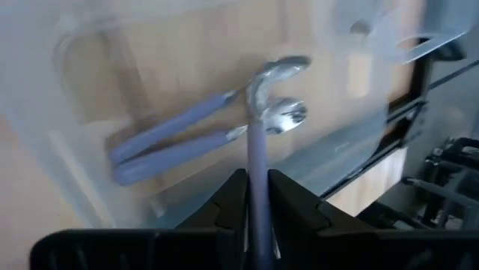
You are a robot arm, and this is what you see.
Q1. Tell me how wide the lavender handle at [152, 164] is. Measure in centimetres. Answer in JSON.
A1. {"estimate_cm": 1.5}

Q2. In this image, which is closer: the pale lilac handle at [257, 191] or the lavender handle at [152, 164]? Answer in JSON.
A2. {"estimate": "pale lilac handle"}

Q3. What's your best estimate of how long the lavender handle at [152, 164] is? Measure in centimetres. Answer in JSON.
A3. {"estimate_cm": 8.5}

